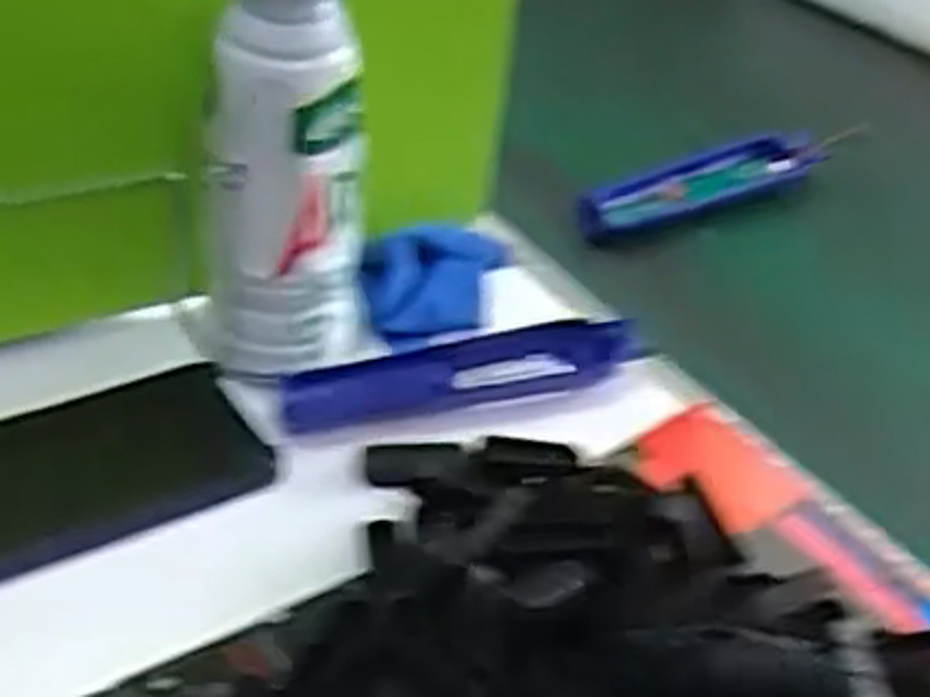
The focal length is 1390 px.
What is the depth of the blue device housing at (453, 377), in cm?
62.4
